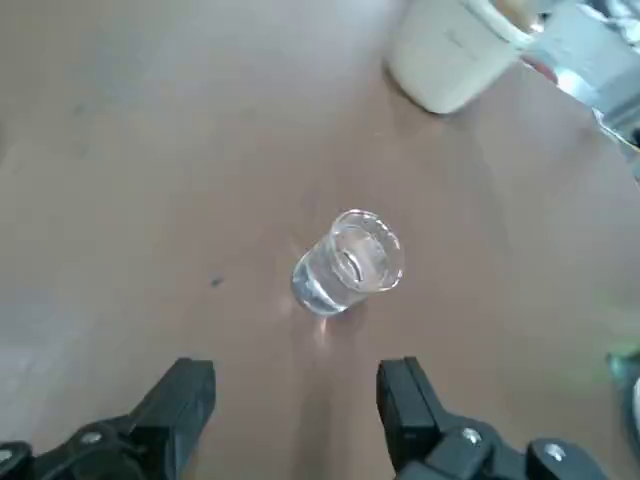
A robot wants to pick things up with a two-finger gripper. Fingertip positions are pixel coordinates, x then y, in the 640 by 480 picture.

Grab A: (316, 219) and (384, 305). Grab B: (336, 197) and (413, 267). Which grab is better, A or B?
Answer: A

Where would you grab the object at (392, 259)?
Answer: [[314, 221], [379, 310]]

